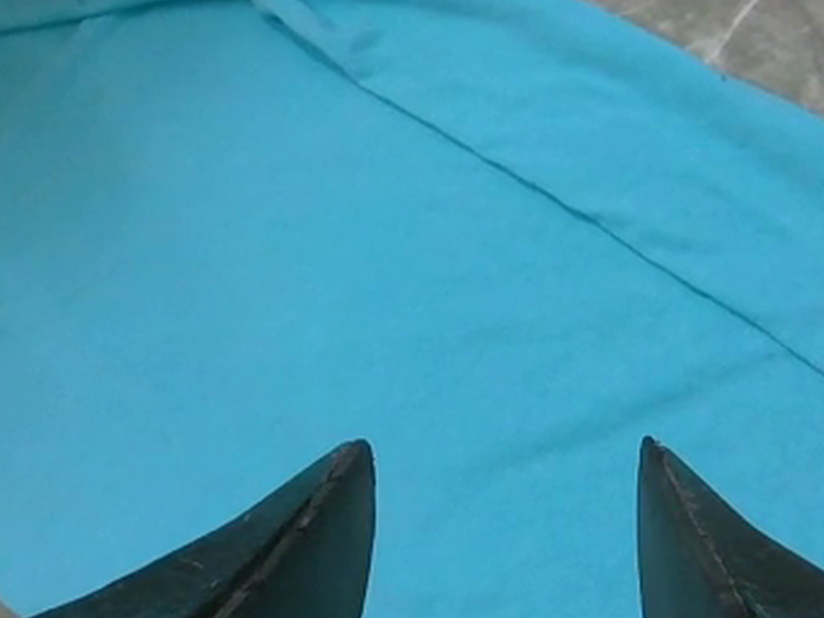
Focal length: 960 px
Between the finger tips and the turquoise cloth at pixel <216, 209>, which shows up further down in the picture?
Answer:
The finger tips
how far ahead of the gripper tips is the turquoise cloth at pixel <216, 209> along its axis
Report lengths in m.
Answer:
0.241 m
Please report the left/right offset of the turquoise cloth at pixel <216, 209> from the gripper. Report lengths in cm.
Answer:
Left by 14.0 cm
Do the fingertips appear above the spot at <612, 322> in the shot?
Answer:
No
